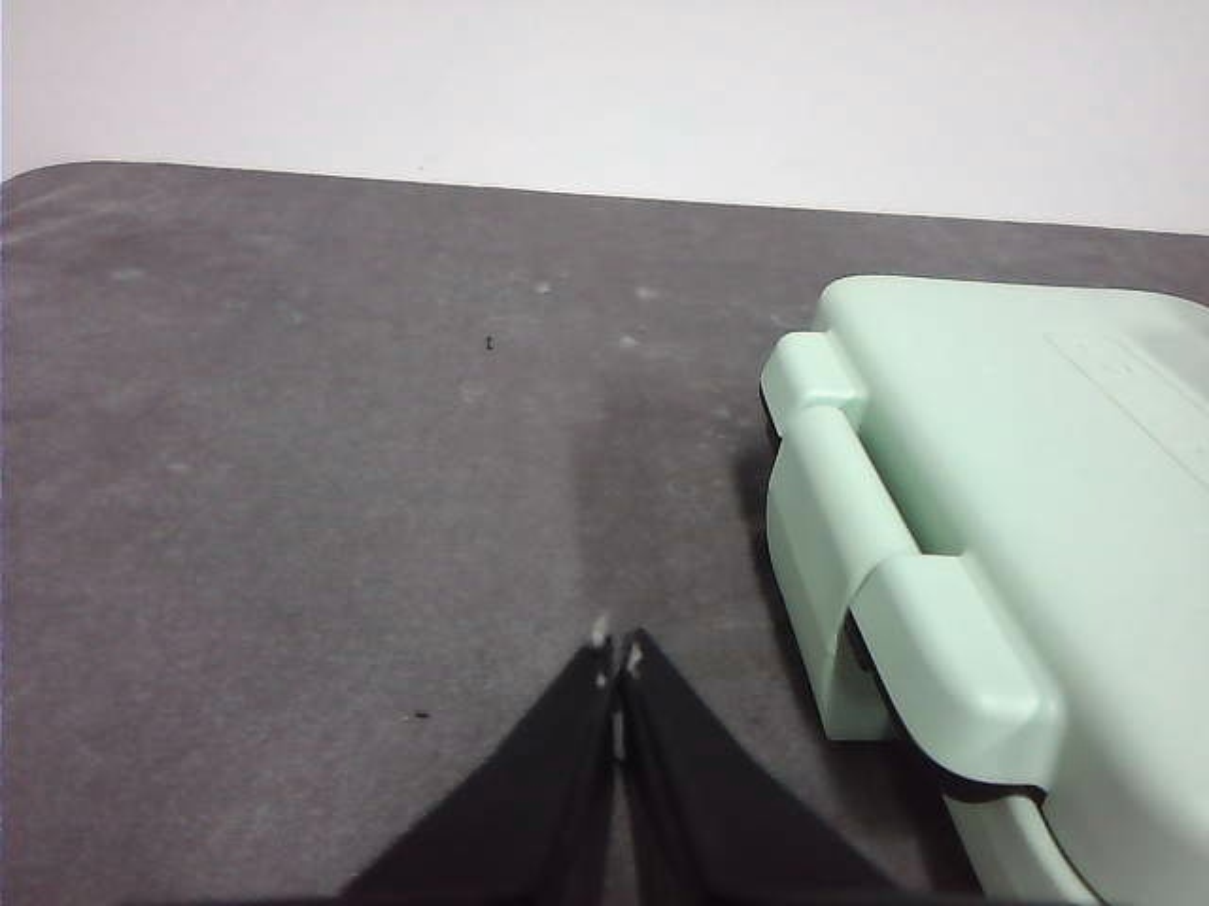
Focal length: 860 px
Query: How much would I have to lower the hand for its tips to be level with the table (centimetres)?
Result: 11.3 cm
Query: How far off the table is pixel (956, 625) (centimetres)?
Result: 7.6 cm
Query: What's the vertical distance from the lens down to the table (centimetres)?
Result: 20.5 cm
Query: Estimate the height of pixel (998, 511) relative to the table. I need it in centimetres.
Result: 8.4 cm
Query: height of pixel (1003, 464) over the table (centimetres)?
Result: 8.5 cm
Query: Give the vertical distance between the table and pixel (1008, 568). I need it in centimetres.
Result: 8.1 cm
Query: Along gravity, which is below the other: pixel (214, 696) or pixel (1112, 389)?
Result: pixel (214, 696)
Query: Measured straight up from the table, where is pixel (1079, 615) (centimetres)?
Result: 8.4 cm
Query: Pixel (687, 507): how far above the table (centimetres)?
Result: 0.0 cm
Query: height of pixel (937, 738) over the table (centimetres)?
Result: 6.1 cm
